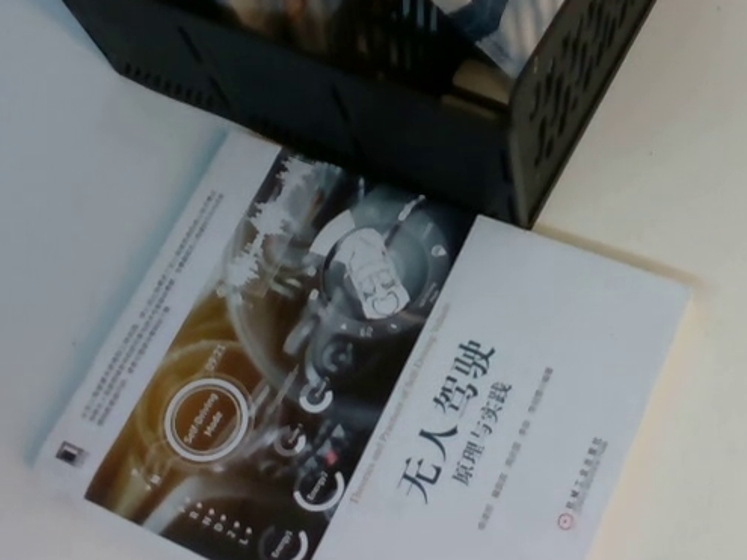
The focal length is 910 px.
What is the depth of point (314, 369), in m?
0.419
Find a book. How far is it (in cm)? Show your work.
Location: (364, 394)
Opposite edges: (124, 312), (606, 505)
Size in the image = sqrt((606 - 124)**2 + (505 - 312)**2) = 519 px
Actual size ~ 24.6 cm
Depth = focal length * actual size / size in the image = 910 * 24.6 / 519 = 43.1 cm
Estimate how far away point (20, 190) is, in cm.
48.2
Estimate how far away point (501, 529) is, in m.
0.380
